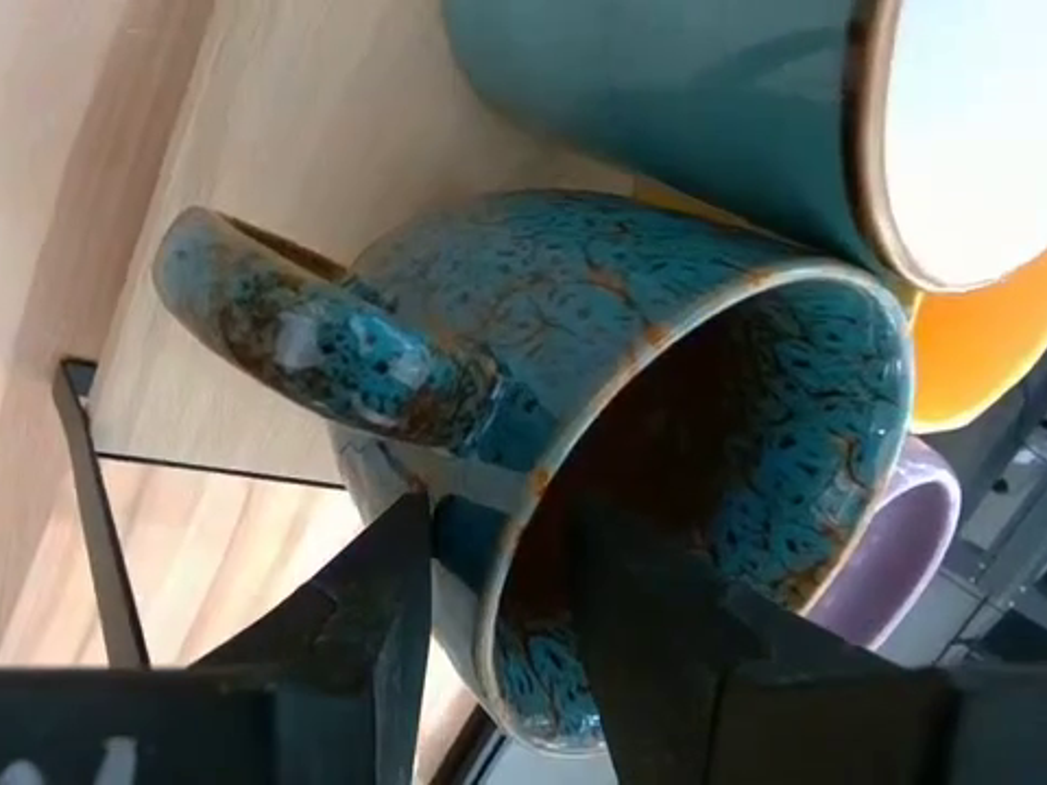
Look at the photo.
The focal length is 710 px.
A ruler laid along the handle would read about 57 millimeters.
Measured across, the handle comes to 16 millimeters.
Measured from the camera, the dark speckled mug is 100 millimeters away.
A straight line from the dark speckled mug at [570, 347] to the handle at [251, 291] would be 44 millimeters long.
